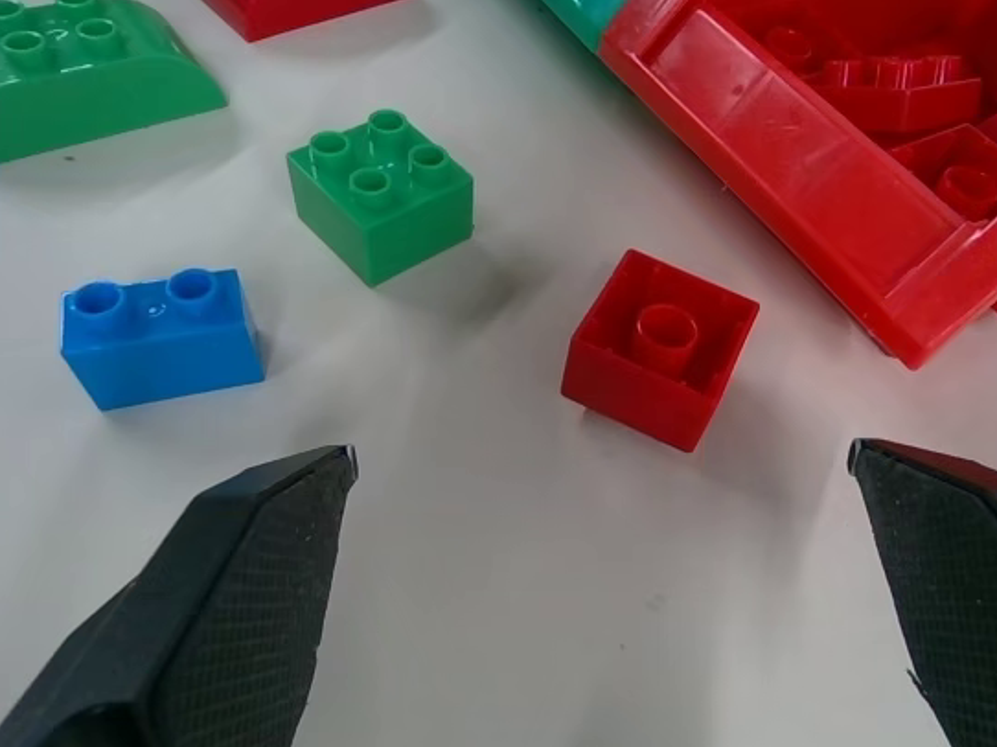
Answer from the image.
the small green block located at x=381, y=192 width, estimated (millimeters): 38
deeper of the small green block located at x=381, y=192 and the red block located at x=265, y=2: red block
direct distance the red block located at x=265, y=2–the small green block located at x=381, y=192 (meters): 0.11
